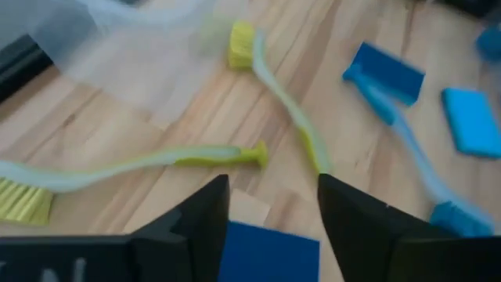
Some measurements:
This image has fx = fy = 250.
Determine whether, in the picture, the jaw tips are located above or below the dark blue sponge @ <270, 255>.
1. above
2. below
1. above

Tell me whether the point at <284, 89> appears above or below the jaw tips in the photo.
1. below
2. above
2. above

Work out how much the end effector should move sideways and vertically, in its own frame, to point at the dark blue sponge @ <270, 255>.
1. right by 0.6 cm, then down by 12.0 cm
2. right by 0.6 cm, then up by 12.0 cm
1. right by 0.6 cm, then down by 12.0 cm

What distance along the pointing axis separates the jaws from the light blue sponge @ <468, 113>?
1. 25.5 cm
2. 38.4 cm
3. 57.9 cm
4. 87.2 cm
1. 25.5 cm

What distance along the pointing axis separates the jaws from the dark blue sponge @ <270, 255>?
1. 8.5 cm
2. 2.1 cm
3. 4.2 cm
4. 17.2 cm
1. 8.5 cm

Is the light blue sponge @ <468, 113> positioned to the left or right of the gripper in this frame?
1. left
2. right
2. right

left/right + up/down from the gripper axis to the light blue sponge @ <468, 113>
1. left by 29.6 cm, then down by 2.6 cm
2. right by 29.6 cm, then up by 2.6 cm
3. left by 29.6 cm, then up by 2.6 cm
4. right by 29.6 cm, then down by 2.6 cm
4. right by 29.6 cm, then down by 2.6 cm

